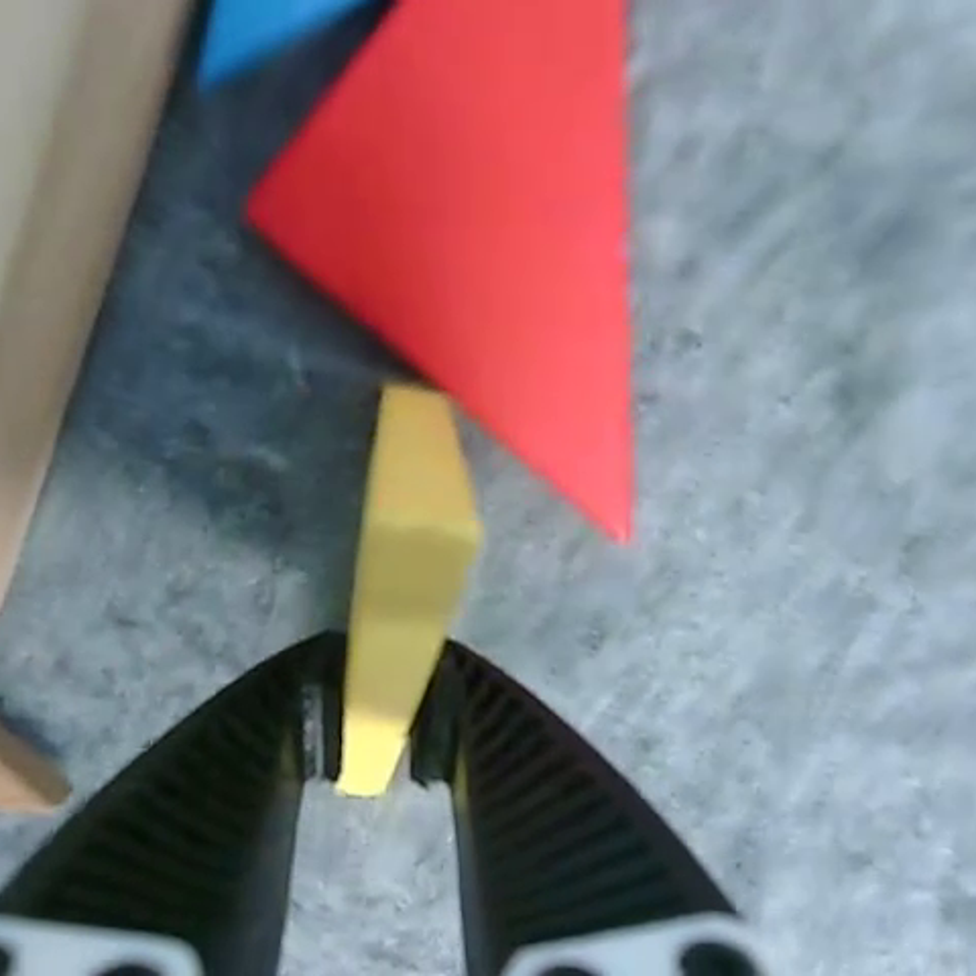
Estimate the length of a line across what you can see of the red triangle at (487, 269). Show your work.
Actual span ≈ 4.0 cm
Edge pixels: (301, 269), (625, 269)
Span in pixels = 625 − 301 = 324 px
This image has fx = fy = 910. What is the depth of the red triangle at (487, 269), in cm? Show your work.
Distance = focal length × actual span / span in pixels = 910 × 4.0 / 324 = 11.2 cm
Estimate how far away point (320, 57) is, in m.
0.114
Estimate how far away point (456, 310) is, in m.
0.115
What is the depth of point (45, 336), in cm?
11.6
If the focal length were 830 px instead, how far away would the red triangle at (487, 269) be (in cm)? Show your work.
Distance = focal length × actual span / span in pixels = 830 × 4.0 / 324 = 10.2 cm
